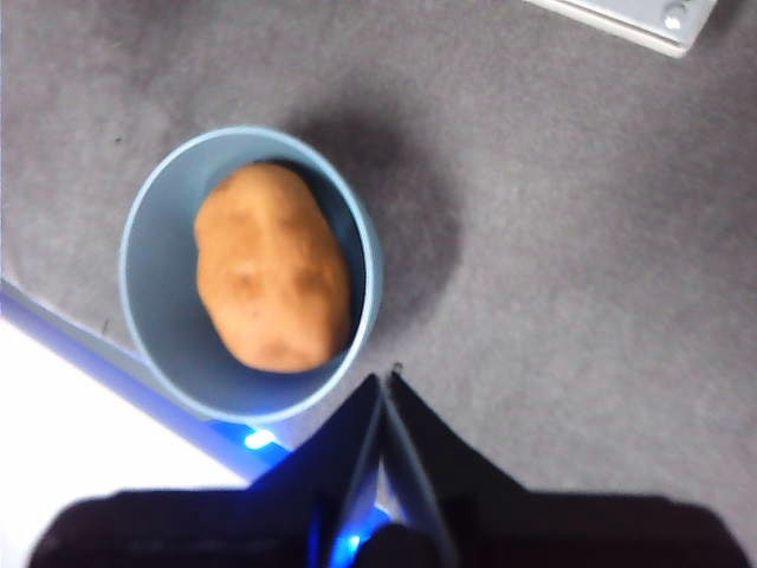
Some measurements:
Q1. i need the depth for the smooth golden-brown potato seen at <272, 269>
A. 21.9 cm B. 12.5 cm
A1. A.

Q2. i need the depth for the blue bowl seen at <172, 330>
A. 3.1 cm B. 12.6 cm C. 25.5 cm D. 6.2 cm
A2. C.

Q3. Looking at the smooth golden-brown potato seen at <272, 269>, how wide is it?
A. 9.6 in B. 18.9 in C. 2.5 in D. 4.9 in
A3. C.

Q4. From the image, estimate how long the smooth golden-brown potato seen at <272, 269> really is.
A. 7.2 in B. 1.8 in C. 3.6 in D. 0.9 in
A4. C.

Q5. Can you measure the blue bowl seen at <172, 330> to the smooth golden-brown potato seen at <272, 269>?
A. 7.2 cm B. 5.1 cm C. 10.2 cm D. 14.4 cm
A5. A.

